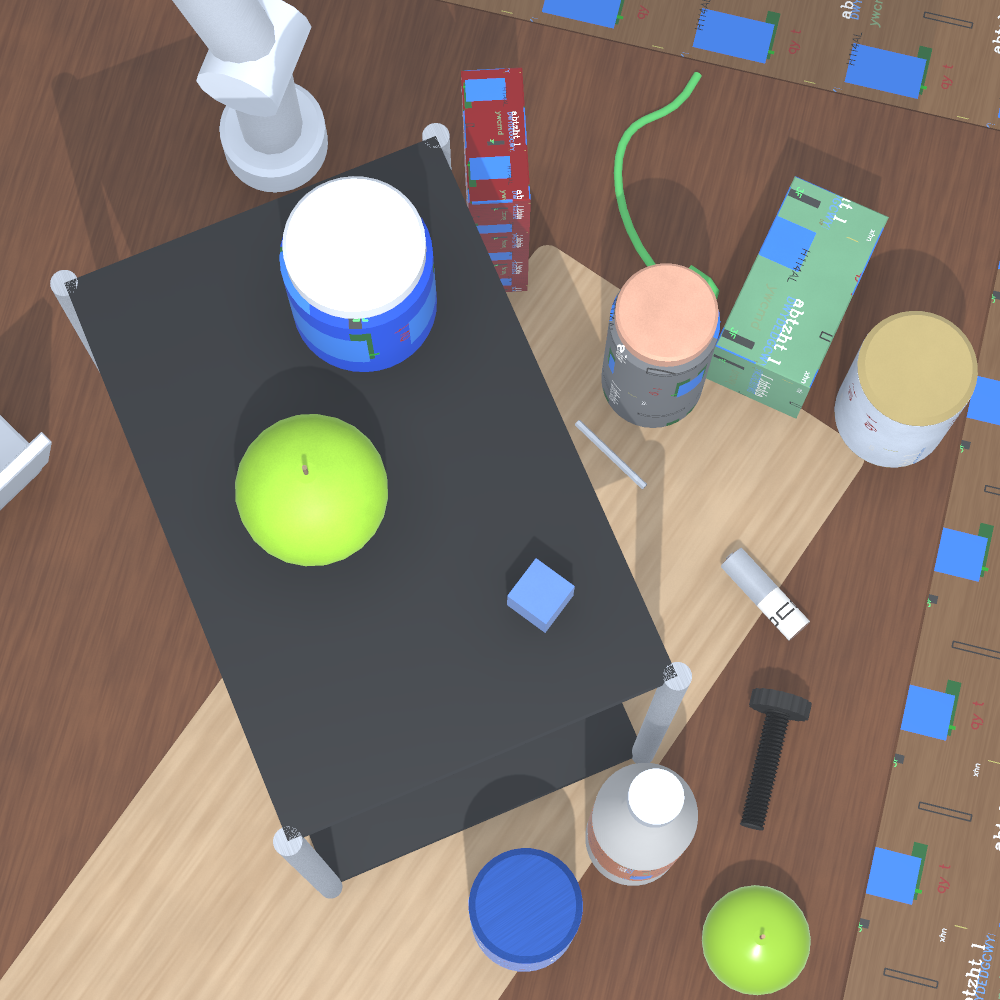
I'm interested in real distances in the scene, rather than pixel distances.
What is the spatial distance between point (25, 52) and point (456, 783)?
58.5 centimetres

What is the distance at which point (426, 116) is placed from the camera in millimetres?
1587

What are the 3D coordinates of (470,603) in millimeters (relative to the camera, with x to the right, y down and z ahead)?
(-15, 53, 1197)

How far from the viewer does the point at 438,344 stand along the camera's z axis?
1230mm

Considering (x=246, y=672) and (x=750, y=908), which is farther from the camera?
(x=750, y=908)

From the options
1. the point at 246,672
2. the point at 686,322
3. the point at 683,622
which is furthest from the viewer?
the point at 683,622

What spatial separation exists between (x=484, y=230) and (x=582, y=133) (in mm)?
180

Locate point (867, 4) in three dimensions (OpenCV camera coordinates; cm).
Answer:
(39.5, -53.2, 250.2)

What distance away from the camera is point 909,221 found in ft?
5.146

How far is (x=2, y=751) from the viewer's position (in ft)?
4.869

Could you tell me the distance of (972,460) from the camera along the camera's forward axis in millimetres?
2382

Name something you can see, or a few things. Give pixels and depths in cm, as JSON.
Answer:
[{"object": "bolt", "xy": [770, 748], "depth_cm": 145.8}, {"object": "box", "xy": [498, 168], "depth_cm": 139.6}]

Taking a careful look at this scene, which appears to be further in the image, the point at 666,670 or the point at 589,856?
the point at 589,856

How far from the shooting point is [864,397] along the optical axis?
1433 mm

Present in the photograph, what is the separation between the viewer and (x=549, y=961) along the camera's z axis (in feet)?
4.536

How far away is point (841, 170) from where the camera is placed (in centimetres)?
157.7

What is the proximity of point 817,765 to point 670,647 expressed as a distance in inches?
4.71

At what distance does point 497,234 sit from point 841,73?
1.137 metres
